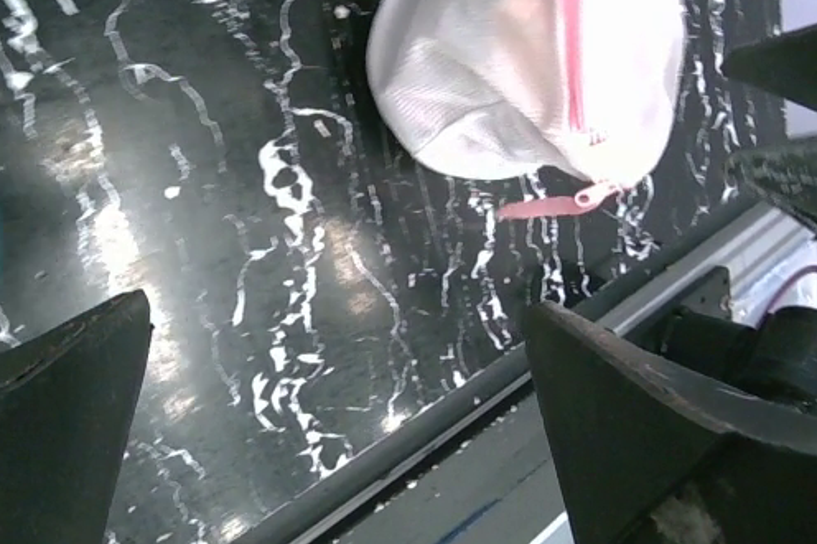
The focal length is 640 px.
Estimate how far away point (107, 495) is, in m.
0.12
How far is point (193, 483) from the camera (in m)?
0.34
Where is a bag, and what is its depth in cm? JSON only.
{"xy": [527, 42], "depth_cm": 27.2}
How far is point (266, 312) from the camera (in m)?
0.35
